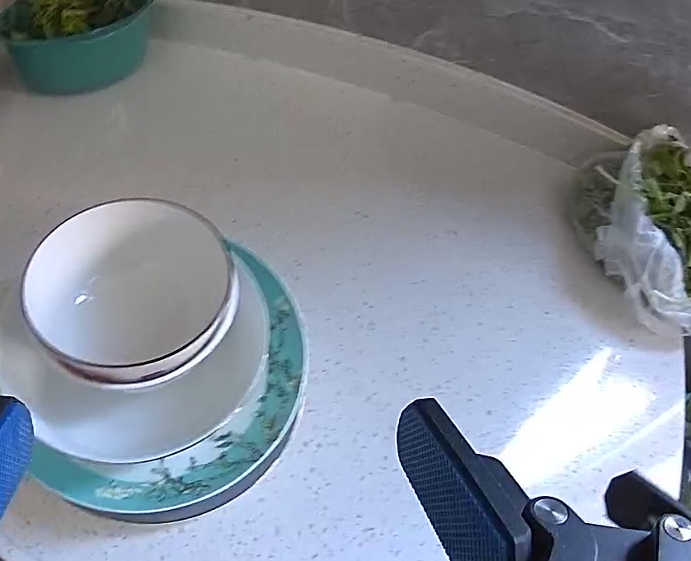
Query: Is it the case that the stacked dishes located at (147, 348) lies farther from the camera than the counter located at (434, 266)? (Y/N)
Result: N.
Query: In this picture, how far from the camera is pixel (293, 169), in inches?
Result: 18.6 in.
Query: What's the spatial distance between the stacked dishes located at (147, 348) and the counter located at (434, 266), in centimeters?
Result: 25.9 cm.
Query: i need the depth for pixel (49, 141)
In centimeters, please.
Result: 45.6 cm.
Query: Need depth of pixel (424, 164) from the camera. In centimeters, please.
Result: 50.6 cm.
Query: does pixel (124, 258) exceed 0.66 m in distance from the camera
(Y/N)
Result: N.
